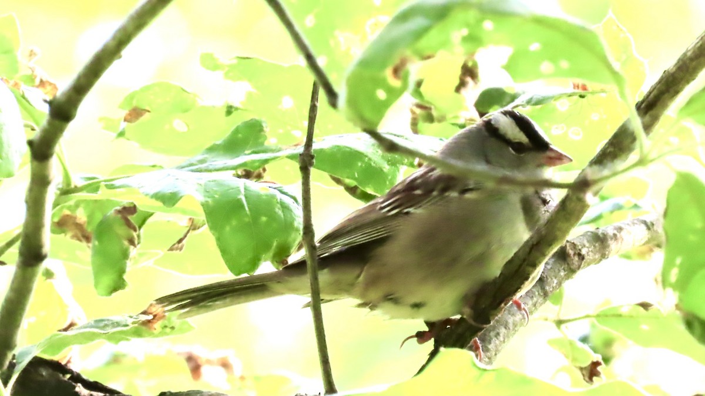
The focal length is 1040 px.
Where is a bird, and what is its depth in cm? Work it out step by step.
Location: (416, 232)
Edge pixels: (183, 317), (571, 159)
Size in pixels = √((571 − 183)² + (317 − 159)²) = 419 px
Real size ≈ 17.6 cm
Distance from the camera = focal length × real size / size in pixels = 1040 × 17.6 / 419 = 43.7 cm
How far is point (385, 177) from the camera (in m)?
0.358
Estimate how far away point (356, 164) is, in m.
0.351
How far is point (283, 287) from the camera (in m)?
0.433
